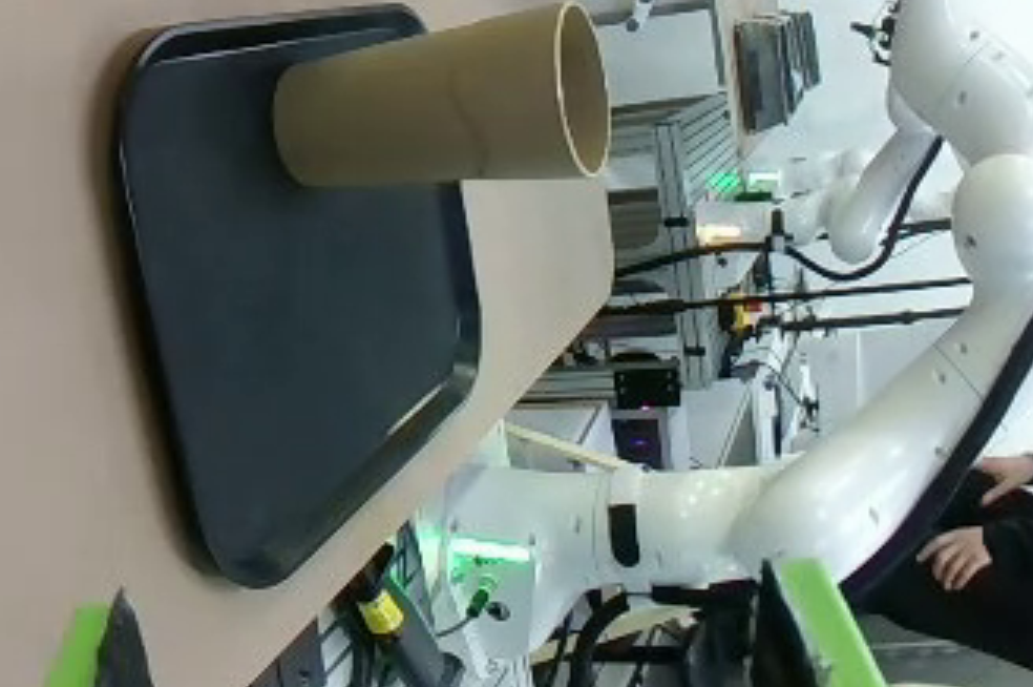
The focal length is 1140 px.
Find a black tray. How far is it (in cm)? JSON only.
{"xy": [307, 316], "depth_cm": 59.4}
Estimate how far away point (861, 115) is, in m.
3.324
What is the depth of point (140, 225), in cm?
45.6
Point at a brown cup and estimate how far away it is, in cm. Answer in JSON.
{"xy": [496, 99], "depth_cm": 52.0}
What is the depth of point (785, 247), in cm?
242.1
